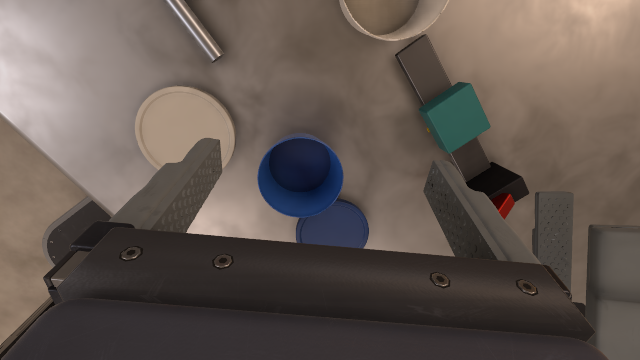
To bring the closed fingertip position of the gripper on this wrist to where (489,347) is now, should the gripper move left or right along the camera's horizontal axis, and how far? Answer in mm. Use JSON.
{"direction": "right", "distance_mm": 29}

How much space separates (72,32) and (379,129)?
324 millimetres

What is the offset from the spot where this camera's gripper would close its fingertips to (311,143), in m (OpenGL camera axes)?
(-0.013, 0.034, -0.188)

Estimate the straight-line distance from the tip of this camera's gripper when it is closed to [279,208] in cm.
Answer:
17.8

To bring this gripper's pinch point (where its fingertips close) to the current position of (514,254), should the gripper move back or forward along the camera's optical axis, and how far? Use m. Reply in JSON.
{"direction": "back", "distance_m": 0.064}

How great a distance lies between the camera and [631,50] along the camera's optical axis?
344mm

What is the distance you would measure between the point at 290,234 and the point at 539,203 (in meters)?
0.269

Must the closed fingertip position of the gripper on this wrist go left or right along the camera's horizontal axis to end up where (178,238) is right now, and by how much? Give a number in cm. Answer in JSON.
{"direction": "left", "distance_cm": 3.8}

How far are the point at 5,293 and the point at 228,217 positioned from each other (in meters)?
1.532

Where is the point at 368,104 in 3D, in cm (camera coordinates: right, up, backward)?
(5.4, 8.5, -34.3)

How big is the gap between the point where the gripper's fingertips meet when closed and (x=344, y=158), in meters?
0.202

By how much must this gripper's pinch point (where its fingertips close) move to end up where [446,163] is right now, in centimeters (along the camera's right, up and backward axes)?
(6.1, 0.1, 0.8)

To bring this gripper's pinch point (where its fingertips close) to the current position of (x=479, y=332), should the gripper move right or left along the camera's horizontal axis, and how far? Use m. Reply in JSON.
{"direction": "right", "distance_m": 0.029}

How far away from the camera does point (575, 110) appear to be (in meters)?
0.365

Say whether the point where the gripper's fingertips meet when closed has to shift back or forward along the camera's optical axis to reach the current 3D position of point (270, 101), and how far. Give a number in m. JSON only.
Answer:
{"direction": "forward", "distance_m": 0.169}

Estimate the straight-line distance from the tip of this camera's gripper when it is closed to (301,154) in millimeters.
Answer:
194

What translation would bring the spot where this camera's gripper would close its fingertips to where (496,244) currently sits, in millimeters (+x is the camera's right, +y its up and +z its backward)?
(58, -30, 59)

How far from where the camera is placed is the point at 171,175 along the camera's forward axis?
0.398 ft

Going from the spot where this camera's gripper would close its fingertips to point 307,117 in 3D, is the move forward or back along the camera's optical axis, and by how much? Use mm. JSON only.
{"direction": "forward", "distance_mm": 179}

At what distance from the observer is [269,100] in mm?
332
